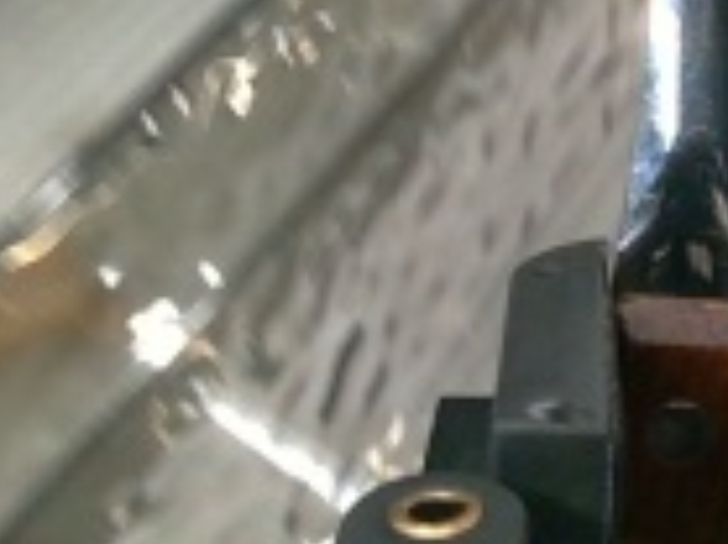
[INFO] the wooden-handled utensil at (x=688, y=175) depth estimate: 9.0 cm
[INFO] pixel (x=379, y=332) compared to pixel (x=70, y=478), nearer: pixel (x=70, y=478)
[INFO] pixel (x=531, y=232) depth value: 26.2 cm
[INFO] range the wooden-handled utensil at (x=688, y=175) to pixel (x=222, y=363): 10.6 cm
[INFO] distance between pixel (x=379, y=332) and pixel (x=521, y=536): 15.6 cm
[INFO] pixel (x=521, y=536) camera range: 6.5 cm
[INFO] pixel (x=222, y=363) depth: 18.2 cm
